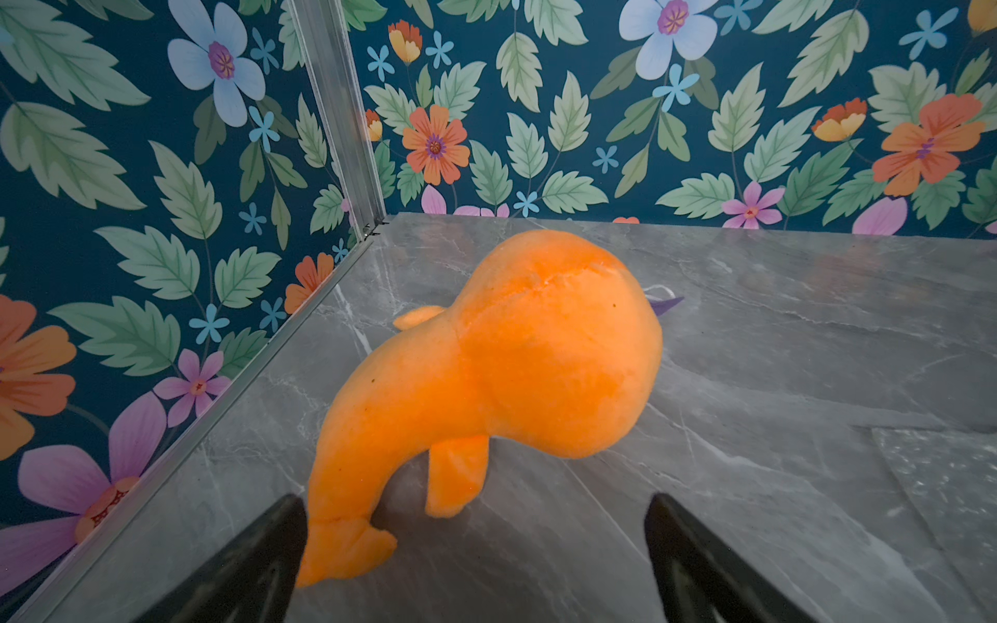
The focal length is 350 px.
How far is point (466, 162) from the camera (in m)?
0.446
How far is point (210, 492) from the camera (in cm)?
20.8
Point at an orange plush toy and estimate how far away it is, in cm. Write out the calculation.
Location: (535, 364)
Edges: (313, 469), (645, 297)
Size in the image = √((645 − 313)² + (469 − 297)²) = 374 px
True size ≈ 18.6 cm
Distance from the camera = focal length × true size / size in the image = 350 × 18.6 / 374 = 17.4 cm
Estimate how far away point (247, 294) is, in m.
0.331
